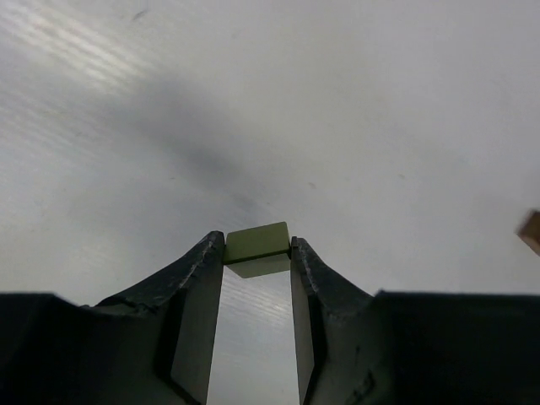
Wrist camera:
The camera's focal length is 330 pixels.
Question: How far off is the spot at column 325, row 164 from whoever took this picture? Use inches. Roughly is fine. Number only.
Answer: 9

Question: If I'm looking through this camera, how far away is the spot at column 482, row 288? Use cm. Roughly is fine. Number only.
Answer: 33

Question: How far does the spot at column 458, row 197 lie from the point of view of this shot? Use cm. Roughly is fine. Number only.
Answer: 28

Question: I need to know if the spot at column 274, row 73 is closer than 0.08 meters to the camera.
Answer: no

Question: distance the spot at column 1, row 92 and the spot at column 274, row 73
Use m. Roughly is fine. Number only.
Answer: 0.14

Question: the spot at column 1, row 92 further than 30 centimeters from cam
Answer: no

